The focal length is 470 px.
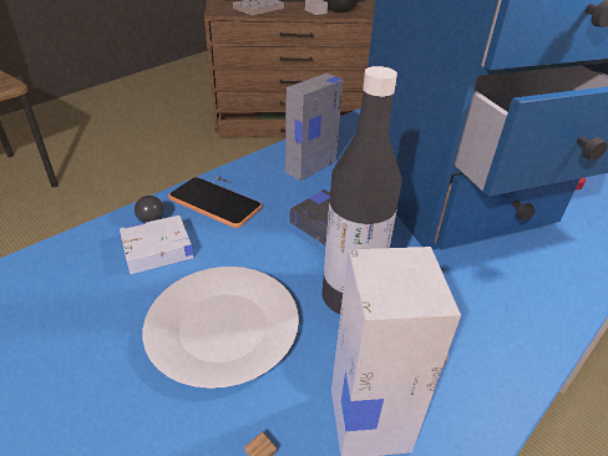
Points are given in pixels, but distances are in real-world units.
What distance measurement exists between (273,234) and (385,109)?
32.2cm

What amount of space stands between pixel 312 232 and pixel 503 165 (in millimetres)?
289

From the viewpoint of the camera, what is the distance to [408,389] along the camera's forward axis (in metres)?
0.39

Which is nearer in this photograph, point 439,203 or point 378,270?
point 378,270

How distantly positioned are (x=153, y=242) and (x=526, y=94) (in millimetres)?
618

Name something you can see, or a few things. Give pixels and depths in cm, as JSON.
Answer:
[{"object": "box", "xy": [156, 244], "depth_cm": 65.2}, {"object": "plate", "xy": [221, 327], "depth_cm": 57.5}, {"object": "phone", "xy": [216, 202], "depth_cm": 76.0}, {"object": "bottle", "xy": [363, 186], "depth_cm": 47.7}]

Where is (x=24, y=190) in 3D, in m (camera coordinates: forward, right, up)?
(2.094, -1.207, 0.166)

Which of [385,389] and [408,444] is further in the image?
[408,444]

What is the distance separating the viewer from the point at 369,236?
513 millimetres

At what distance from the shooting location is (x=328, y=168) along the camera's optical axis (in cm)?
86.4

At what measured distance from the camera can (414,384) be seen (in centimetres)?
38.9

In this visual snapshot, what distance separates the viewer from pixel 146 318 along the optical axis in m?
0.57

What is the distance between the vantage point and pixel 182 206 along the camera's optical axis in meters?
0.76

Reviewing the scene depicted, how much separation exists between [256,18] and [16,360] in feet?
6.59

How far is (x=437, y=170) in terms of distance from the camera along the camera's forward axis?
0.63 meters

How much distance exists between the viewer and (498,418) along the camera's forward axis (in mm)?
498

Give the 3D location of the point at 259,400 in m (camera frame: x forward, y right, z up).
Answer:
(0.507, -0.046, -0.181)

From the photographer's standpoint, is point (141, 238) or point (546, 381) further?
point (141, 238)
